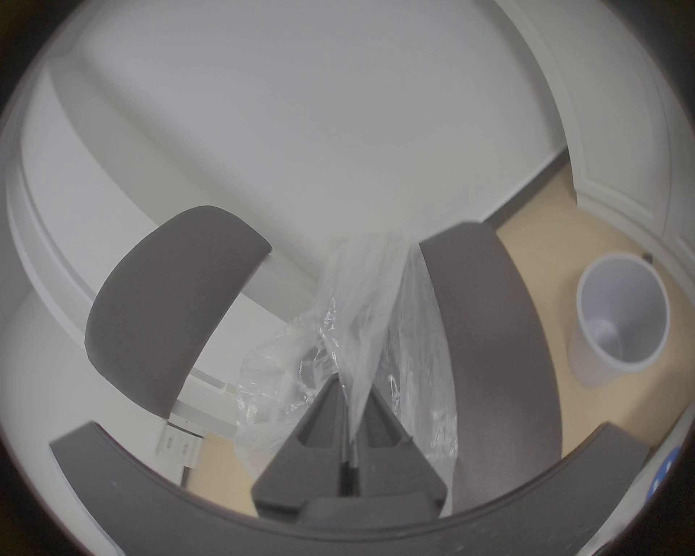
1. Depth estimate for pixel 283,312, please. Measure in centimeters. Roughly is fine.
Around 46 centimeters.
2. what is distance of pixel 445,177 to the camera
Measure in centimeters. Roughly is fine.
Around 55 centimeters.
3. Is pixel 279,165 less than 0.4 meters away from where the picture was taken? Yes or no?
No.
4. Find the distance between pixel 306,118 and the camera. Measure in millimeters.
Around 432 millimeters.
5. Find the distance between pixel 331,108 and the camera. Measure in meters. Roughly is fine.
Around 0.42 meters.
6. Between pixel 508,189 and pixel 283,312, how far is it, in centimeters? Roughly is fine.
Around 94 centimeters.
